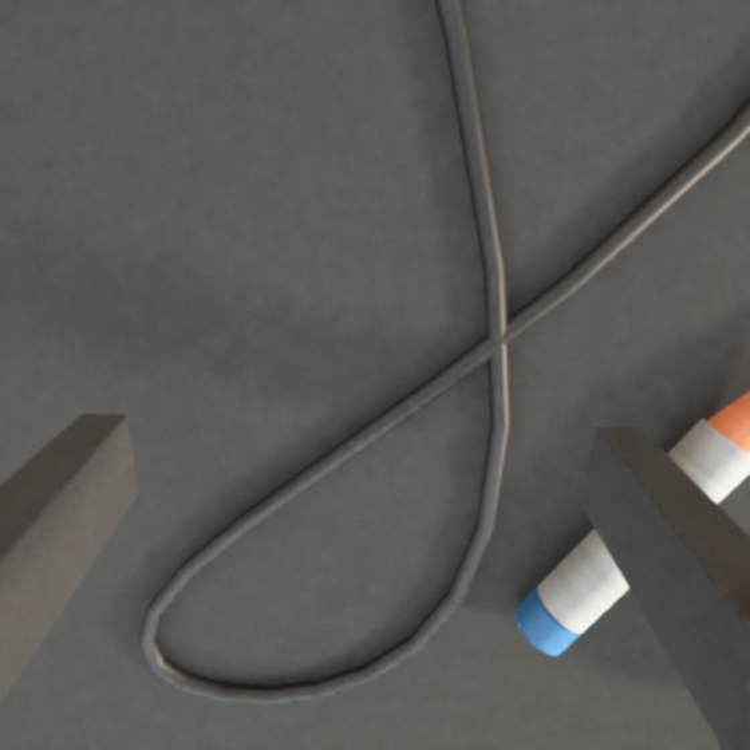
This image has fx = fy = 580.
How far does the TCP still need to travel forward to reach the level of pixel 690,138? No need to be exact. 0.02 metres
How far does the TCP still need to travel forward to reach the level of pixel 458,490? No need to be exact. 0.02 metres
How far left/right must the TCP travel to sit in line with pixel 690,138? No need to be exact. 0.07 metres right
